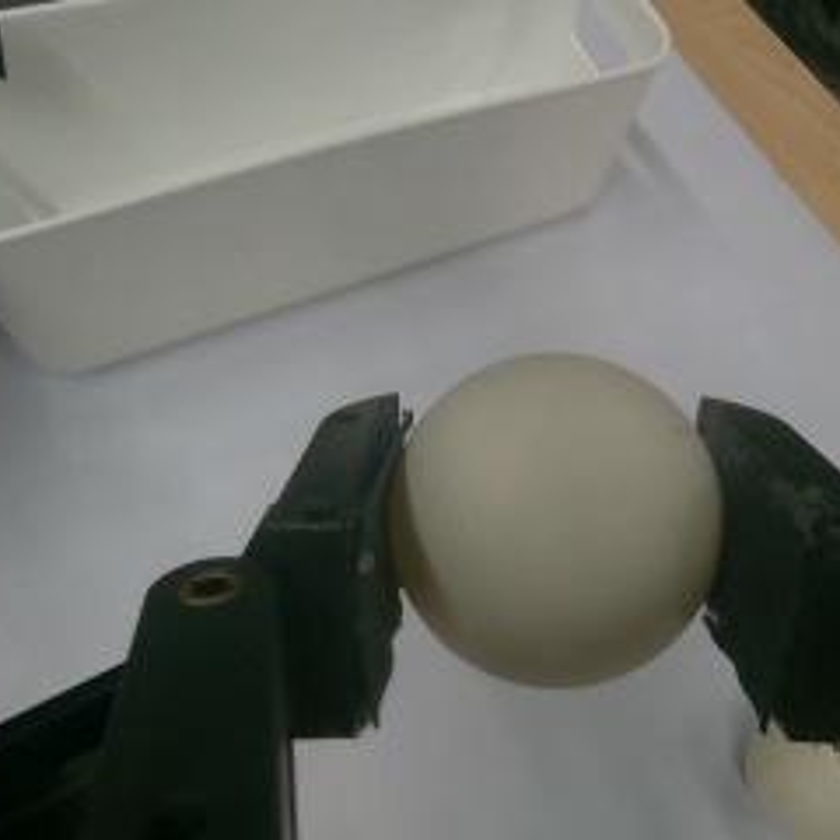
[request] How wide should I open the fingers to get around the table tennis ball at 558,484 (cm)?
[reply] 3.8
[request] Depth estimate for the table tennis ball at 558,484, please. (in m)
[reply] 0.083
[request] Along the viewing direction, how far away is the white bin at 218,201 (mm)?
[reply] 252
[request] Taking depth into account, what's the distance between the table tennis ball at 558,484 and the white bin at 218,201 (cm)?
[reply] 20.9
